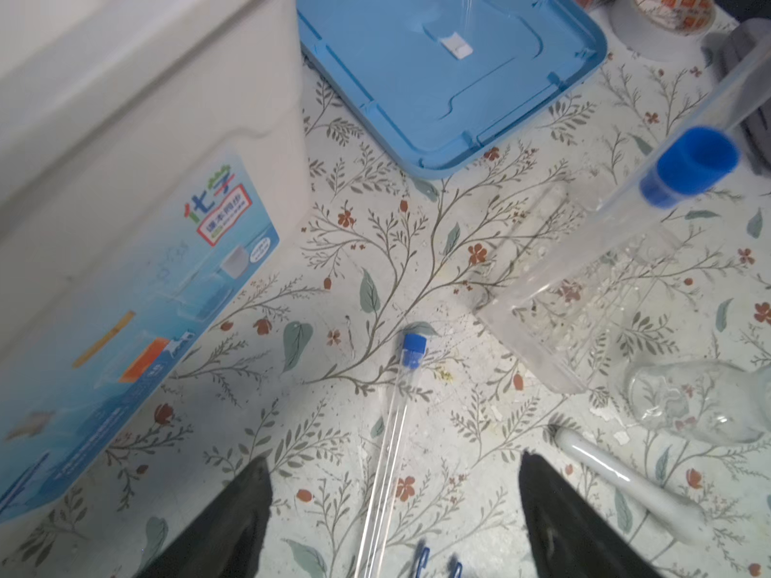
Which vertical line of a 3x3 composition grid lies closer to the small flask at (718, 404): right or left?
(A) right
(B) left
A

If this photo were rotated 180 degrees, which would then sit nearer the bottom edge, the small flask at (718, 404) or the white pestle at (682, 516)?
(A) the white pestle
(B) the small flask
B

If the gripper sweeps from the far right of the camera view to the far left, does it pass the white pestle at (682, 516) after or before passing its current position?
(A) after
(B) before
B

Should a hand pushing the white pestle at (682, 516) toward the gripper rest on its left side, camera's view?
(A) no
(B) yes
A

